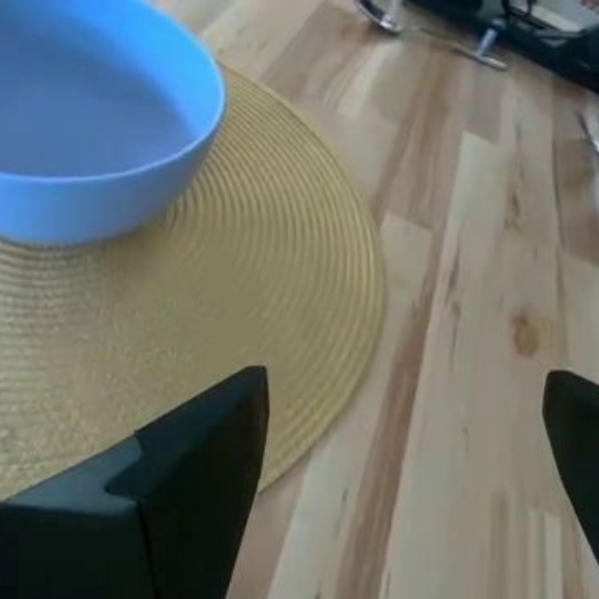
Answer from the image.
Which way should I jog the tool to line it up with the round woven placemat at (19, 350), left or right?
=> left
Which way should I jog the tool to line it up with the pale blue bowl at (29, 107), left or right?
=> left
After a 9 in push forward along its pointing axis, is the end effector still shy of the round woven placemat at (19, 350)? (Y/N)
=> N
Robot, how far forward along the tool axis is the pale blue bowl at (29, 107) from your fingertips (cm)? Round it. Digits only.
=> 21
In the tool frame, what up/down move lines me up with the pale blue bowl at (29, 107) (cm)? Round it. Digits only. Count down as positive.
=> -6
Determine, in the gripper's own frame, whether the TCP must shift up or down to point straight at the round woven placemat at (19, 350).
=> down
